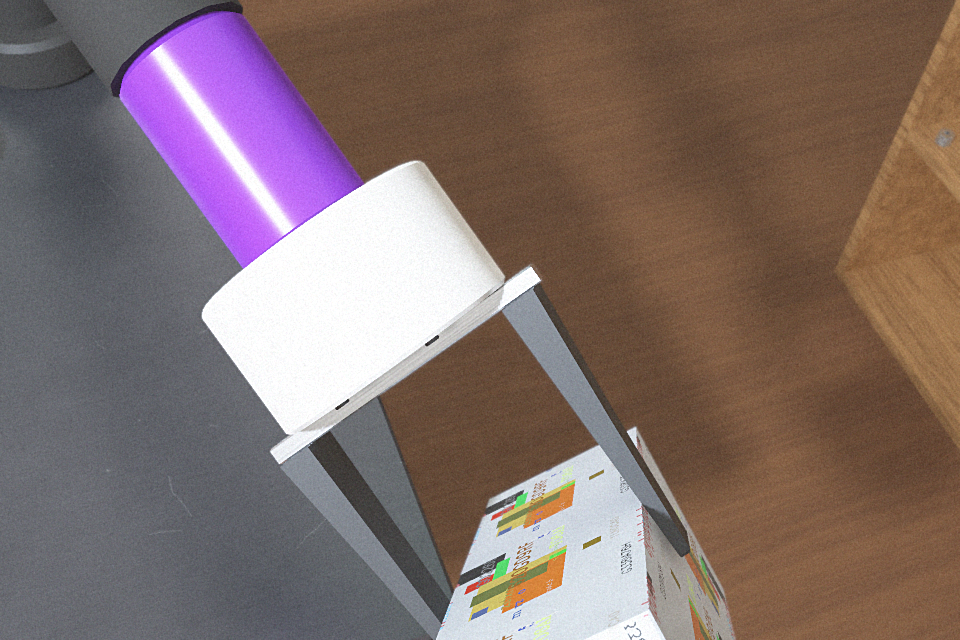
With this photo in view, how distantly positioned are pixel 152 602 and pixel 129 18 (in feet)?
0.88

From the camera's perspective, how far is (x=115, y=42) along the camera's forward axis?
0.31 metres

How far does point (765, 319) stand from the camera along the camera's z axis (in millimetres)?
1494

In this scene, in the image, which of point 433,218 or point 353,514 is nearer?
point 433,218

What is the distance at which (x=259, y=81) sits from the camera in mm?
318

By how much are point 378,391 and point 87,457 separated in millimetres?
242

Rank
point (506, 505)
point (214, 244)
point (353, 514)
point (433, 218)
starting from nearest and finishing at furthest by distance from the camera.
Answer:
point (433, 218) < point (353, 514) < point (506, 505) < point (214, 244)

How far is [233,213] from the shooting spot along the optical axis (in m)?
0.32

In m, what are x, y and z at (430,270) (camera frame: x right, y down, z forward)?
(-0.014, -0.014, 0.304)

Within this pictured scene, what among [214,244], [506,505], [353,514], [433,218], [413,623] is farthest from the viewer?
[214,244]

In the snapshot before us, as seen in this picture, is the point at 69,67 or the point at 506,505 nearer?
the point at 506,505

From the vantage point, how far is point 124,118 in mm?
669

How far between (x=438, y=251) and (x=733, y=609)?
102.3 centimetres

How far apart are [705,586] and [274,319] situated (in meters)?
0.18

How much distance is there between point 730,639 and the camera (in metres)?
0.37

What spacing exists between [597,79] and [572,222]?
346 mm

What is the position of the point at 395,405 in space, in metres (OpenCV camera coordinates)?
(-0.109, 0.111, 1.378)

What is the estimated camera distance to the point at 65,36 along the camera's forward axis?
2.180 feet

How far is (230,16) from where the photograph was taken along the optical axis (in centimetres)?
32.2

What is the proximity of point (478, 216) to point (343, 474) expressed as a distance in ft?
4.17

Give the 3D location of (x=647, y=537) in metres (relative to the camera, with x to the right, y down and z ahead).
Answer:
(0.048, 0.062, 0.302)

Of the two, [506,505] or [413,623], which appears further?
[413,623]

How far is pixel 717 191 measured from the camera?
65.10 inches
